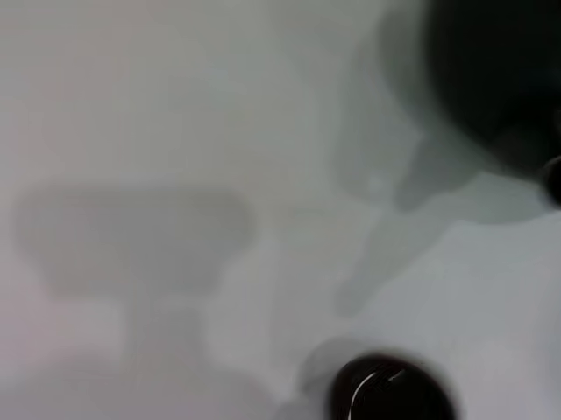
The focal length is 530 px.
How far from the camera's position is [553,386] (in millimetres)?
236

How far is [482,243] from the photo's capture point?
9.92 inches

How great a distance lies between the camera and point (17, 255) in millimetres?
228

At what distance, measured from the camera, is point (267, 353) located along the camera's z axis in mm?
228

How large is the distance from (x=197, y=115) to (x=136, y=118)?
28 mm

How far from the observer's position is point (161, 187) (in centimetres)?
24.3

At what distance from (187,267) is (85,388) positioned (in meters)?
0.062

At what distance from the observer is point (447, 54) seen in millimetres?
263

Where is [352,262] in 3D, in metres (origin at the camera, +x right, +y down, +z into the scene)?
(0.036, 0.023, 0.243)

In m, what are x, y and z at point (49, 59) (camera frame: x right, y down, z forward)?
(-0.106, -0.072, 0.254)

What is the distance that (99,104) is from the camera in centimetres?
25.0

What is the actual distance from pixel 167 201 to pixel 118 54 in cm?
7.8

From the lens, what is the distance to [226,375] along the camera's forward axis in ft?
0.734

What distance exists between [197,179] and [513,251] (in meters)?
0.151

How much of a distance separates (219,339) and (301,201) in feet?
0.237

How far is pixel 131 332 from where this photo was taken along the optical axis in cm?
22.5

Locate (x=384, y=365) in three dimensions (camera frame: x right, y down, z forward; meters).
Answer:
(0.046, 0.065, 0.227)

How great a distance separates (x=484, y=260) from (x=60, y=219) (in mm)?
192
